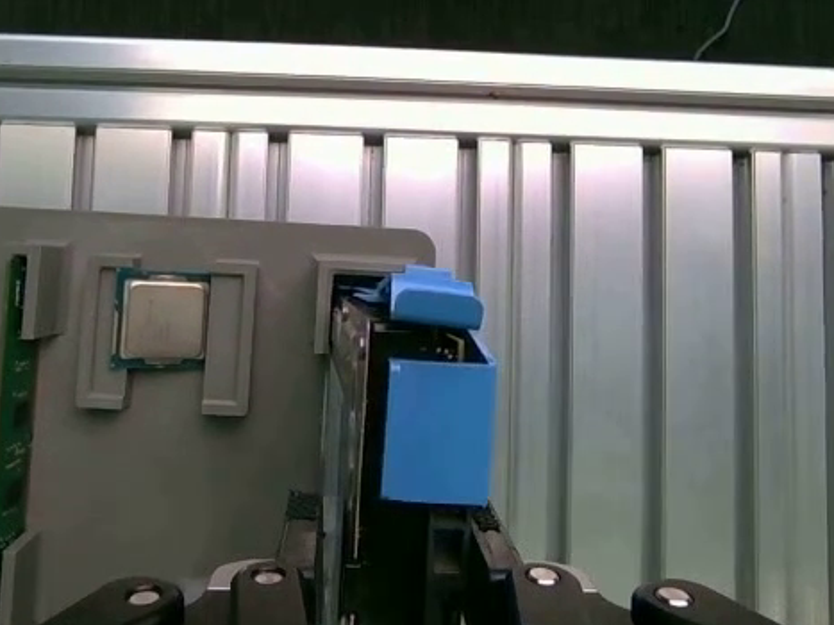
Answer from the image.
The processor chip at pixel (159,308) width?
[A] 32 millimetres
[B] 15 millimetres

[A]

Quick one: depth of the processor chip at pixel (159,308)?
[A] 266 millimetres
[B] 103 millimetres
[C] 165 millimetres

[A]

